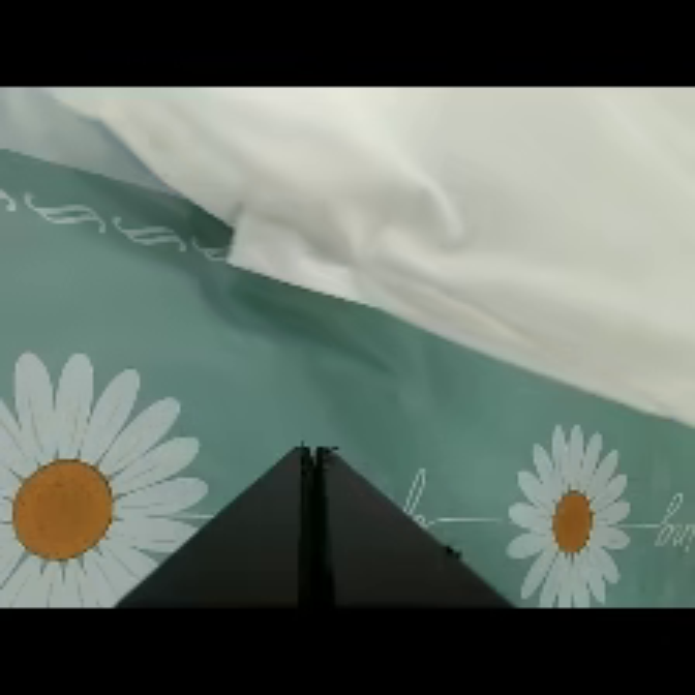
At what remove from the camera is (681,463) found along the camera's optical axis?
53.5cm

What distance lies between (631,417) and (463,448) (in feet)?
0.518

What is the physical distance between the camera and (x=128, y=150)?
12.03 inches

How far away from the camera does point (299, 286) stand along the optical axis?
353 millimetres

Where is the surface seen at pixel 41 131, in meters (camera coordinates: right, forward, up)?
(-0.108, 0.286, 0.088)

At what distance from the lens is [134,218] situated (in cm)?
30.7

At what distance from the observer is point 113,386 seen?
30.0 cm

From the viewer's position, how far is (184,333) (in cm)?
31.9

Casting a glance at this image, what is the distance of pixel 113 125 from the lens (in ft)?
0.988

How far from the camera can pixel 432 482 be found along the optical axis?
39.8 centimetres

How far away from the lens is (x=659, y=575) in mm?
519

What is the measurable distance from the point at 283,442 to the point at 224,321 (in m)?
0.063

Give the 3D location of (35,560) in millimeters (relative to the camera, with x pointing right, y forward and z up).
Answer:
(-109, 281, -76)

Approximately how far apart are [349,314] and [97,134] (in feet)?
0.466

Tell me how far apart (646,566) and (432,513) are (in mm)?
207

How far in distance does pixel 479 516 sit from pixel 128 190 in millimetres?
255

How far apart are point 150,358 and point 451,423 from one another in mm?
175

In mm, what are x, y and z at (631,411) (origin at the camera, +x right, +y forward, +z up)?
(207, 501, -35)
